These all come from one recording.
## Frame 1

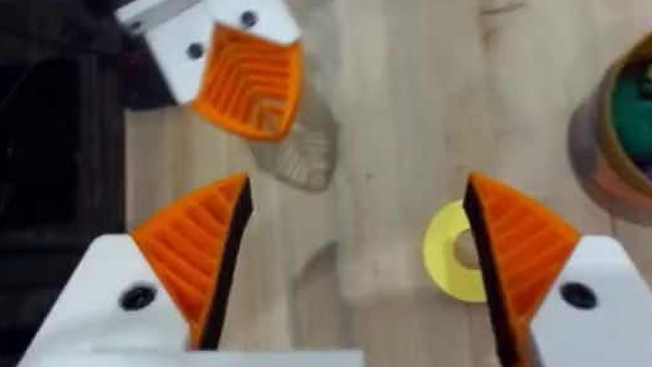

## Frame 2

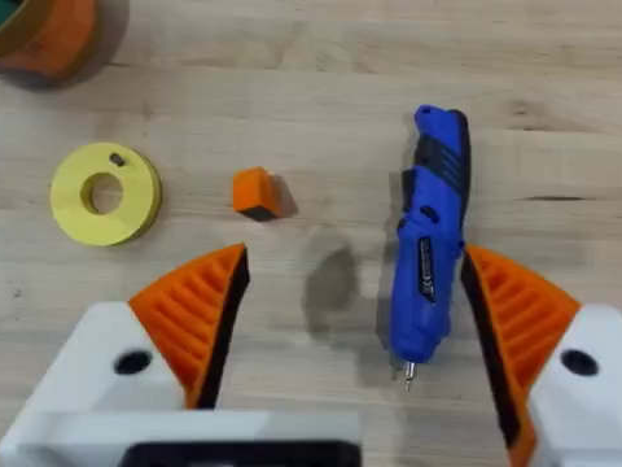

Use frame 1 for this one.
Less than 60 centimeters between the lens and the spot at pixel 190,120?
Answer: Yep.
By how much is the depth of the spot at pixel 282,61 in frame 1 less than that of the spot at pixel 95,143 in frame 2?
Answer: 13.7 centimeters.
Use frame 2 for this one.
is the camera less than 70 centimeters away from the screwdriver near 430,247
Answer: Yep.
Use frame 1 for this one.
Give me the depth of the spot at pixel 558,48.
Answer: 43.2 centimeters.
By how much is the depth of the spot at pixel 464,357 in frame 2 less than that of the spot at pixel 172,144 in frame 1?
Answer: 7.6 centimeters.
